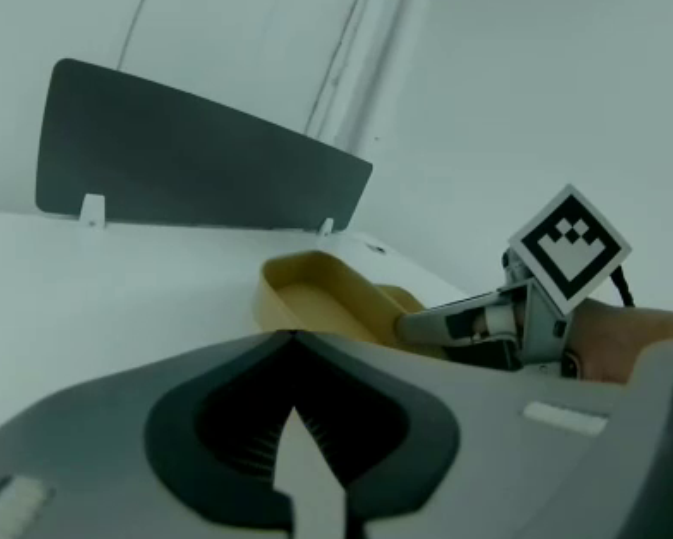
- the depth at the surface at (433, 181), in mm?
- It's roughly 861 millimeters from the lens.
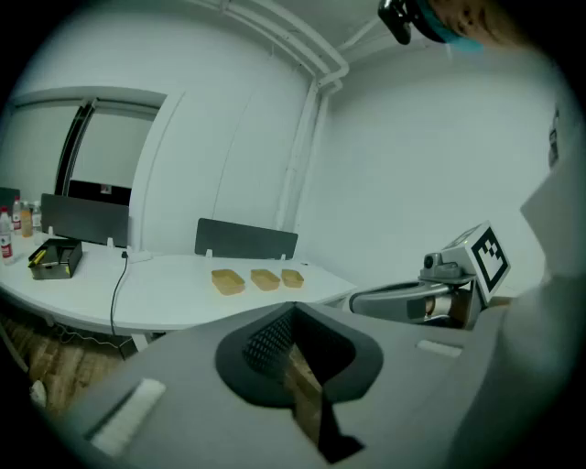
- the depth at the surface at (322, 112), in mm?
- It's roughly 1237 millimeters from the lens.
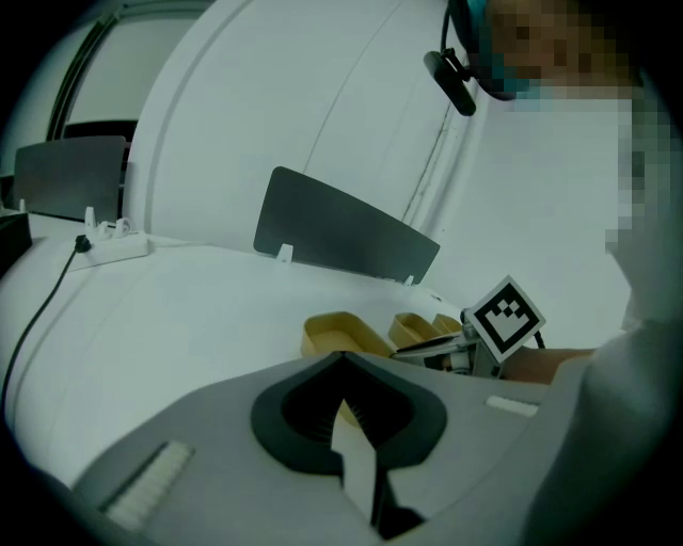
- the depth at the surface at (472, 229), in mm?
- It's roughly 756 millimeters from the lens.
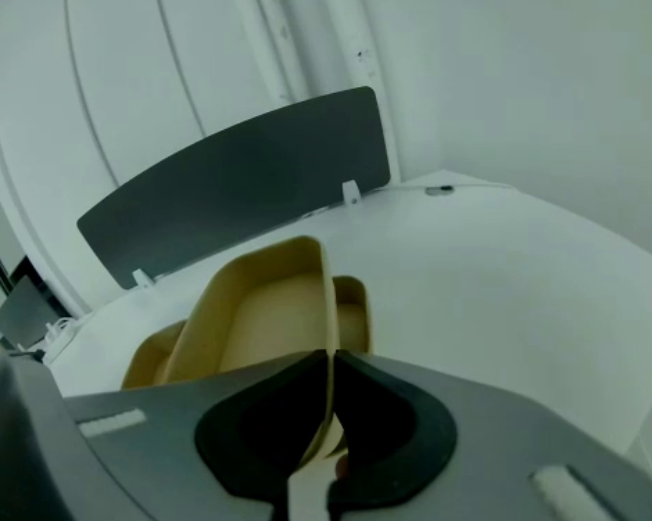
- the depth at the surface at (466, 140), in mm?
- It's roughly 413 millimeters from the lens.
